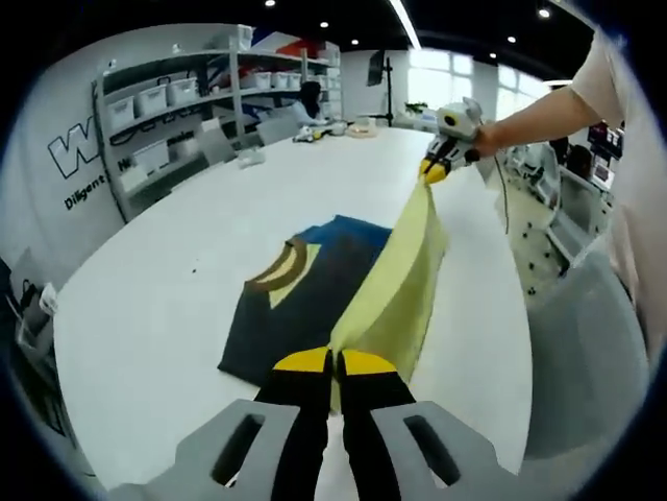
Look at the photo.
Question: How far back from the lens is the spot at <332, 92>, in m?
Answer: The depth is 4.05m.

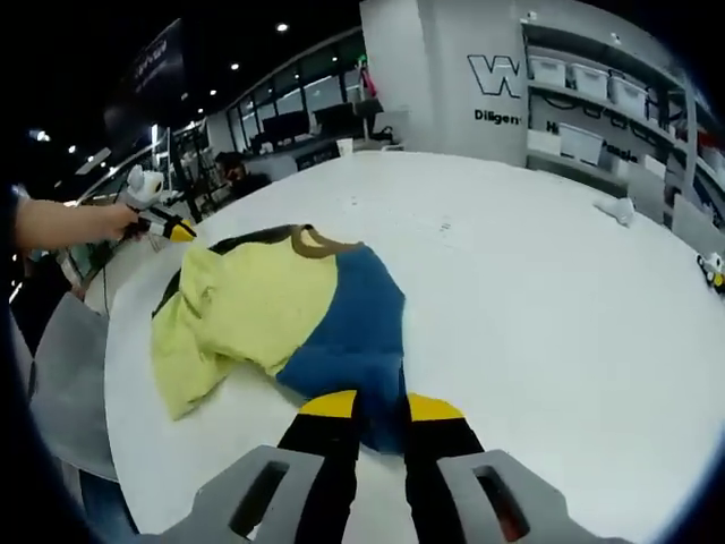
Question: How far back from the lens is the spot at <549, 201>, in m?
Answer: The depth is 0.43m.

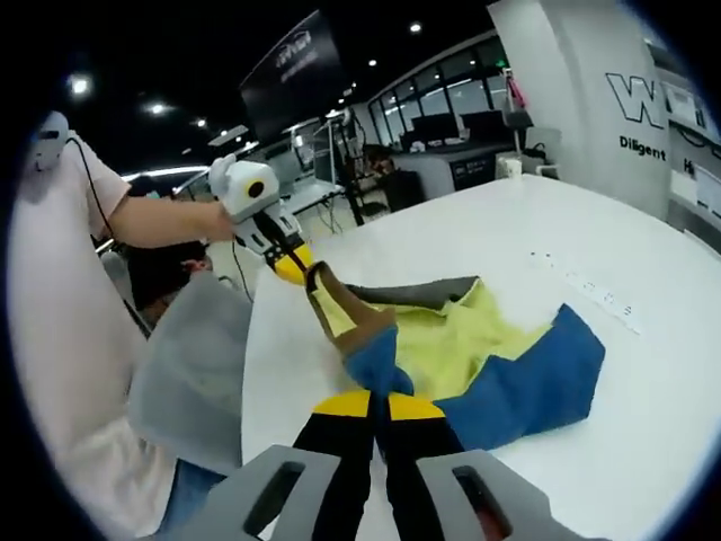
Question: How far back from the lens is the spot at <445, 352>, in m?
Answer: The depth is 0.27m.

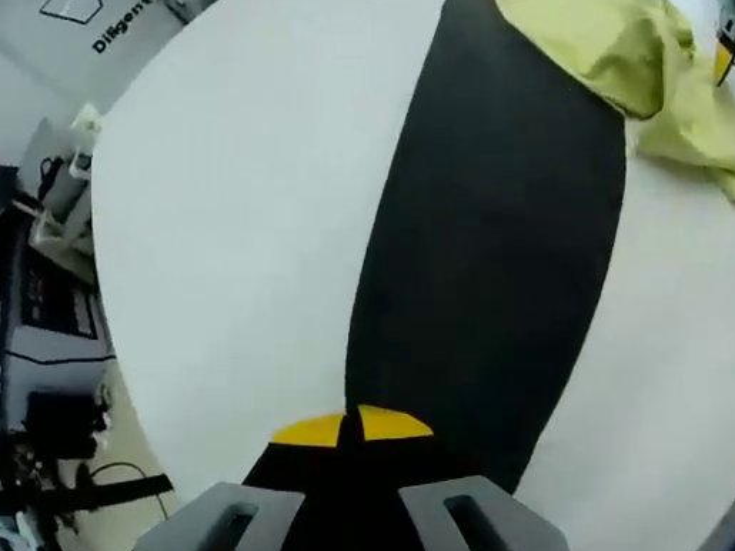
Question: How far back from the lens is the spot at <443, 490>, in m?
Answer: The depth is 0.06m.

